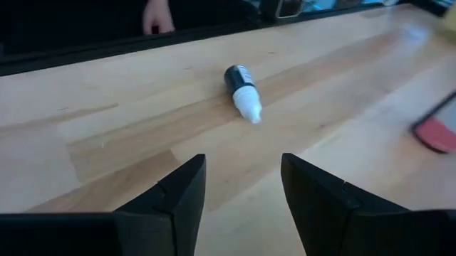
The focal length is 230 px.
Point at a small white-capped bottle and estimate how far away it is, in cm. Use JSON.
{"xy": [238, 77], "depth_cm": 16.7}
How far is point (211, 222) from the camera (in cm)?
11.3
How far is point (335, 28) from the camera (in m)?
0.325
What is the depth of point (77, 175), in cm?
11.3
